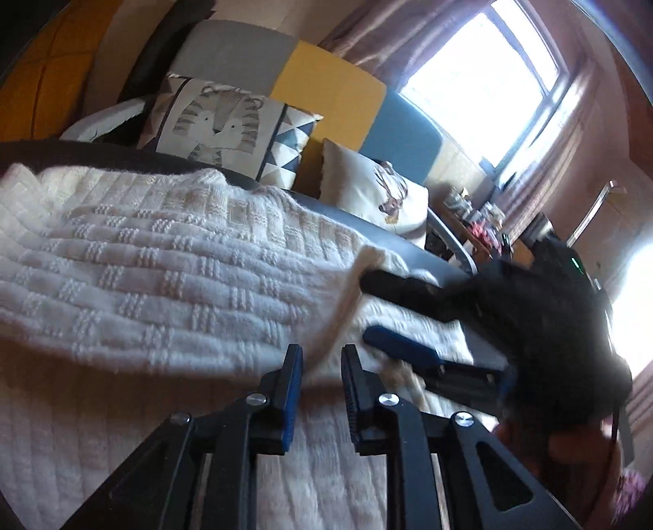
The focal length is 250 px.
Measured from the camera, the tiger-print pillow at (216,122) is 54 cm away.
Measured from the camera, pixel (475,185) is 136 cm away.
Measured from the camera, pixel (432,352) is 15 cm away.
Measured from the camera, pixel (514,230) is 137 cm away.
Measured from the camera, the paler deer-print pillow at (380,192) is 77 cm away.
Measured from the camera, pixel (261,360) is 13 cm away.
